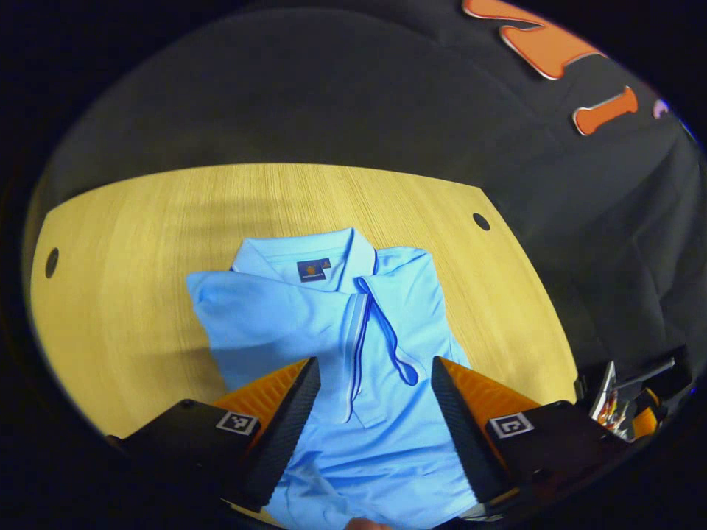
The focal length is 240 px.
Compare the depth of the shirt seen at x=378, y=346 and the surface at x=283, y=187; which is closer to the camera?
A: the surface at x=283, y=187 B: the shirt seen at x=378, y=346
B: the shirt seen at x=378, y=346
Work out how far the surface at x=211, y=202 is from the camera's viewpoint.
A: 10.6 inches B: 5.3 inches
A: 10.6 inches
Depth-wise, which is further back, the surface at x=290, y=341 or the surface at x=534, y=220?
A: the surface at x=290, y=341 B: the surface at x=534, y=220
B: the surface at x=534, y=220
